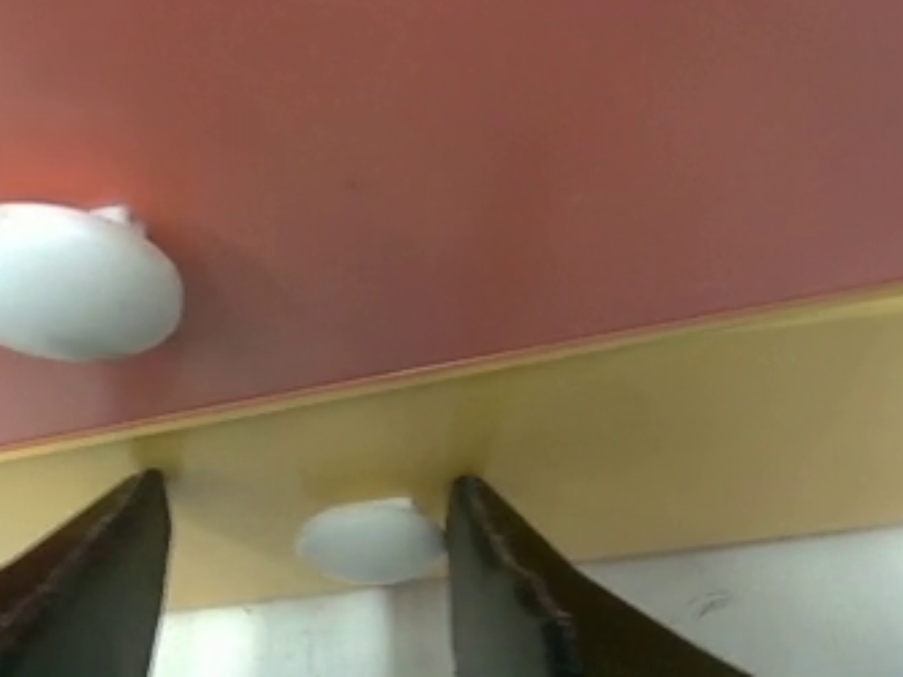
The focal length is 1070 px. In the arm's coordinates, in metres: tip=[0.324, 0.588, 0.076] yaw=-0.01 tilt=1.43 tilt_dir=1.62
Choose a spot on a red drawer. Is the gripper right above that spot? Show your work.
Red drawer: pixel (569, 42)
Spot straight below the gripper: (306, 501)
Offset right in the picture ≈ 0.052 m
Offset up in the picture ≈ -0.006 m (as if seen from straight overhead; perspective puts the point's pixel above the landing spot)
Picture right, in the arm's axes = (cos(yaw), sin(yaw)) = (cos(-0.01), sin(-0.01)) = (1.000, -0.010)
Picture up, in the arm's axes = (-sin(yaw), cos(yaw)) = (0.010, 1.000)
Move = offset right × picture right + offset up × picture up = 0.052 × (1.000, -0.010) + (-0.006) × (0.010, 1.000) = (0.052, -0.007) m
Goal = tip + move = (0.324, 0.588) + (0.052, -0.007) = (0.376, 0.581) m
Distance to move = √(0.052² + (-0.007)²) = 0.052 m
Lined up (within 0.02 m)? 0.052 ≥ 0.02, so no
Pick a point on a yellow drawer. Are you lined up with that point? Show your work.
Yellow drawer: pixel (841, 398)
Spot straight below the gripper: (306, 501)
Offset right in the picture ≈ 0.069 m
Offset up in the picture ≈ -0.002 m
Picture right, in the arm's axes = (cos(yaw), sin(yaw)) = (cos(-0.01), sin(-0.01)) = (1.000, -0.010)
Picture up, in the arm's axes = (-sin(yaw), cos(yaw)) = (0.010, 1.000)
Move = offset right × picture right + offset up × picture up = 0.069 × (1.000, -0.010) + (-0.002) × (0.010, 1.000) = (0.069, -0.003) m
Goal = tip + move = (0.324, 0.588) + (0.069, -0.003) = (0.393, 0.585) m
Distance to move = √(0.069² + (-0.003)²) = 0.069 m
Lined up (within 0.02 m)? 0.069 ≥ 0.02, so no
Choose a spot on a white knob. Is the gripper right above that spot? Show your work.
White knob: pixel (371, 539)
Spot straight below the gripper: (306, 501)
Offset right in the picture ≈ 0.008 m
Offset up in the picture ≈ -0.004 m
Picture right, in the arm's axes = (cos(yaw), sin(yaw)) = (cos(-0.01), sin(-0.01)) = (1.000, -0.010)
Picture up, in the arm's axes = (-sin(yaw), cos(yaw)) = (0.010, 1.000)
Move = offset right × picture right + offset up × picture up = 0.008 × (1.000, -0.010) + (-0.004) × (0.010, 1.000) = (0.008, -0.004) m
Goal = tip + move = (0.324, 0.588) + (0.008, -0.004) = (0.332, 0.584) m
Distance to move = √(0.008² + (-0.004)²) = 0.009 m
Lined up (within 0.02 m)? 0.009 < 0.02, so yes
